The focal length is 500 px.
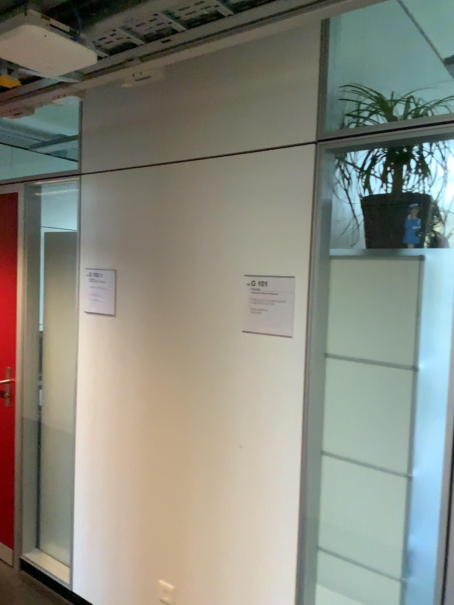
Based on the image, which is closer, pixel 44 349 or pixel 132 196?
pixel 132 196

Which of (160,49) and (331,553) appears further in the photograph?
(331,553)

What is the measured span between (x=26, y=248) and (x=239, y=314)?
148 centimetres

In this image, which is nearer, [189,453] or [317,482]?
[317,482]

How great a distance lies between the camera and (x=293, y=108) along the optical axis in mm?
1718

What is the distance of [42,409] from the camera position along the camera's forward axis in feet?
9.16

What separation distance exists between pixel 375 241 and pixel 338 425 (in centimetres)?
67

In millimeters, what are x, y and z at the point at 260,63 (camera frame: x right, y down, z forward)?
(122, -830, 1795)

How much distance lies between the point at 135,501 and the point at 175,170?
4.76 ft

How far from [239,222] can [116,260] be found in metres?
0.69

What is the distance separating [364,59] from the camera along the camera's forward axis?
6.92 ft

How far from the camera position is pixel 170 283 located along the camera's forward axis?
2.08 meters

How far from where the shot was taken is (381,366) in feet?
5.50

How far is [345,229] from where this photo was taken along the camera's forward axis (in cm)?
193

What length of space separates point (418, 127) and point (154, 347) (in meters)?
1.31

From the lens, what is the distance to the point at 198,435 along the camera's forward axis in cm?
200

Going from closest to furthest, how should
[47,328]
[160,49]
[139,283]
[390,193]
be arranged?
[160,49] < [390,193] < [139,283] < [47,328]

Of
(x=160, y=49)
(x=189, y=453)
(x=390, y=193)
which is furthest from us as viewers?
(x=189, y=453)

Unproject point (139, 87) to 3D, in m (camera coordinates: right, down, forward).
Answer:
(-0.37, -0.89, 2.13)

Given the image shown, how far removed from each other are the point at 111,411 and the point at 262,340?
35.8 inches

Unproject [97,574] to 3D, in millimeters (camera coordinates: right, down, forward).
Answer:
(-616, 1329, 2396)

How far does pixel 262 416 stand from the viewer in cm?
182

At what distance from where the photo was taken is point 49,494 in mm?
2805
